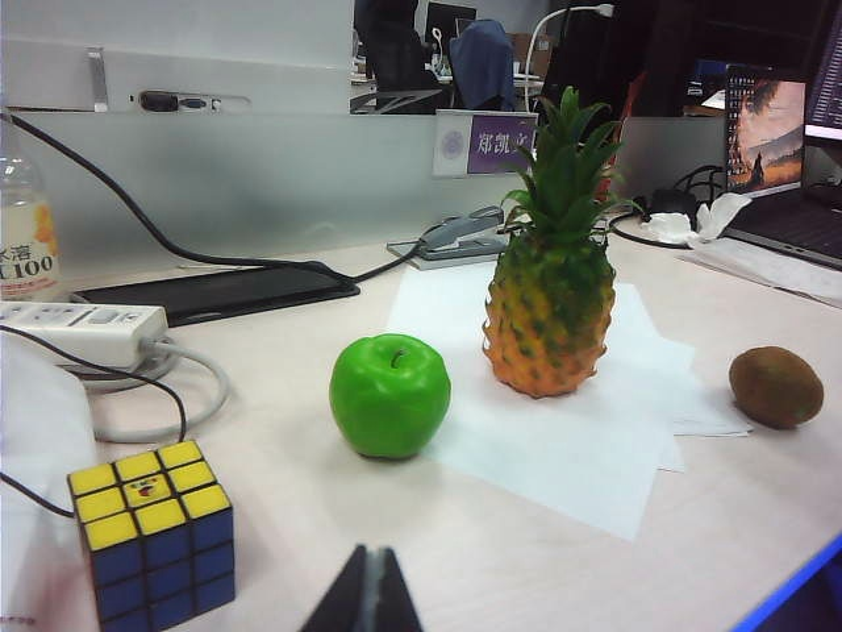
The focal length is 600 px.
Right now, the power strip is 403 millimetres from the gripper tips.
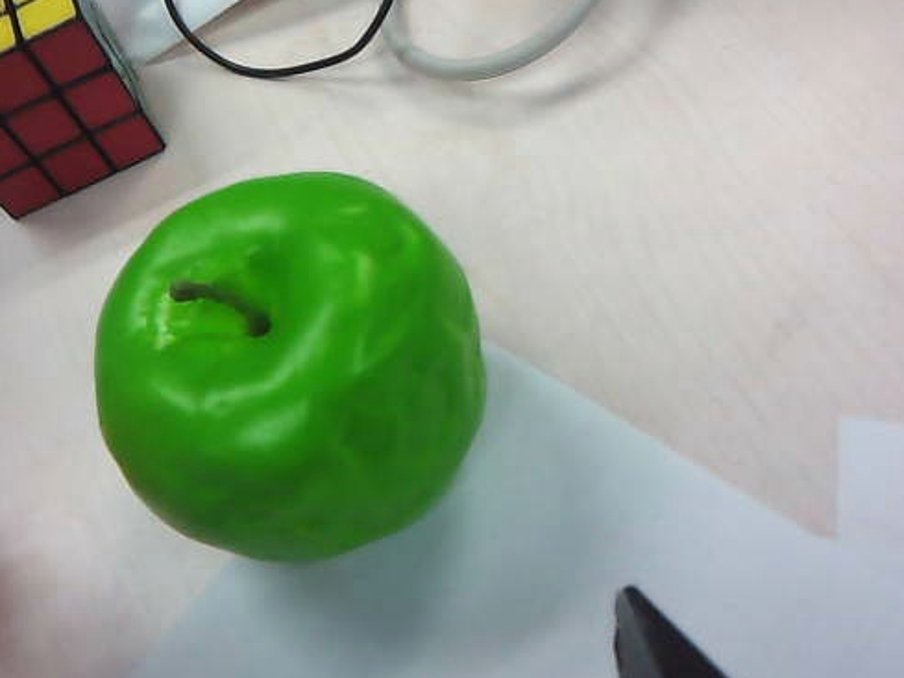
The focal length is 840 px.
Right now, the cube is 205 millimetres from the gripper tips.
